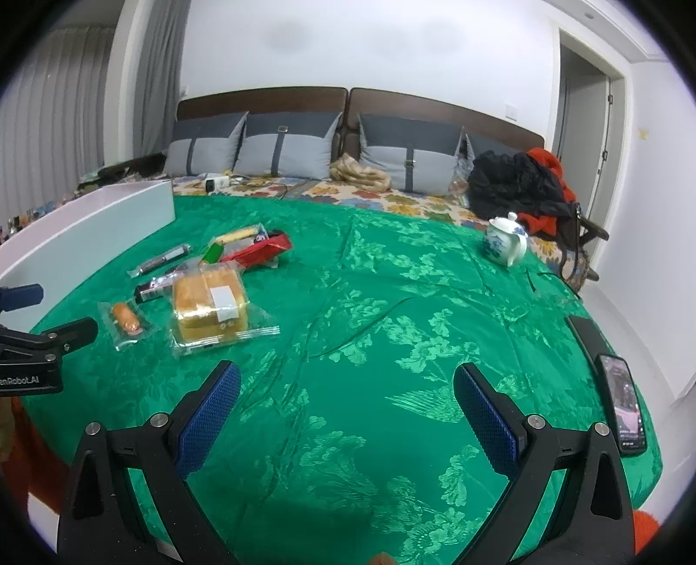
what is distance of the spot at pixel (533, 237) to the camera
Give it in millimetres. 959 millimetres
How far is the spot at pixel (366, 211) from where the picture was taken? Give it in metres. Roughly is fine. 0.66 metres
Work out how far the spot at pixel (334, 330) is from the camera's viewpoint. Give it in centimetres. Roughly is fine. 28 centimetres
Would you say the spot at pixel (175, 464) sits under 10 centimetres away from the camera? yes
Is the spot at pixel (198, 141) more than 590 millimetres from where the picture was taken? yes
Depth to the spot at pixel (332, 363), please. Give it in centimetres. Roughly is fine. 24 centimetres
